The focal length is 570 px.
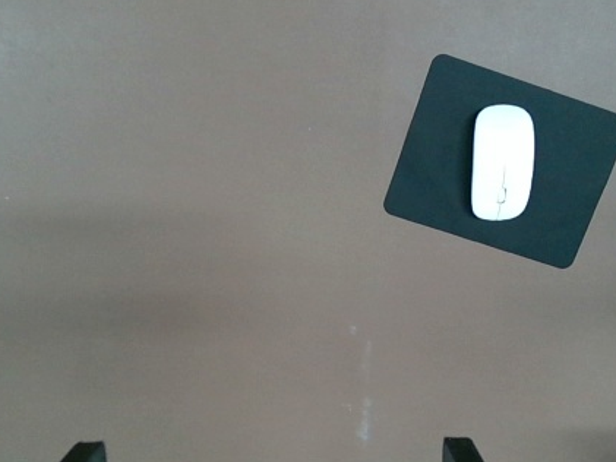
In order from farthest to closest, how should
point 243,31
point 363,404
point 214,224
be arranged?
point 363,404 > point 214,224 > point 243,31

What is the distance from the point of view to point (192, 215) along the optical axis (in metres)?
0.578

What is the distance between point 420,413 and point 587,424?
0.187m

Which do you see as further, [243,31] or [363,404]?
[363,404]

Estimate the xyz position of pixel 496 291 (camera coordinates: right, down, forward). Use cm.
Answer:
(19.7, 6.4, 59.0)

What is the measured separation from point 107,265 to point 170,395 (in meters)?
0.158

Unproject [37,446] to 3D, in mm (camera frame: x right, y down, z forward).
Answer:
(-304, 242, 632)

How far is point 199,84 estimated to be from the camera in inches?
21.72

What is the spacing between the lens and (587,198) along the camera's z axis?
57.0 cm

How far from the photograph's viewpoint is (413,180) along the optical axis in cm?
56.8

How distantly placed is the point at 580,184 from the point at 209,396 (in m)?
0.447

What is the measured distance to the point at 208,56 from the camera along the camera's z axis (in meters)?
0.547

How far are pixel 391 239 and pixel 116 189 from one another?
0.283m

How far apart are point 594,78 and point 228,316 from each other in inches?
17.21

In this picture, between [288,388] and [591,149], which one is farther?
[288,388]

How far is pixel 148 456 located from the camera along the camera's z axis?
2.076 feet

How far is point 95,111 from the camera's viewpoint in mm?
558

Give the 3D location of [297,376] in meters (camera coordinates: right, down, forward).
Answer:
(-0.011, 0.157, 0.611)

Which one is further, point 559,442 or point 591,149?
point 559,442

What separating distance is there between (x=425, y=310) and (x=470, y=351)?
6.9 cm

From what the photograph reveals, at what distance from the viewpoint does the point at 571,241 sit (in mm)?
579

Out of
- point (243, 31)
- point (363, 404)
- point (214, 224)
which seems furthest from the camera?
point (363, 404)

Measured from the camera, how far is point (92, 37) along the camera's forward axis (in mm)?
544
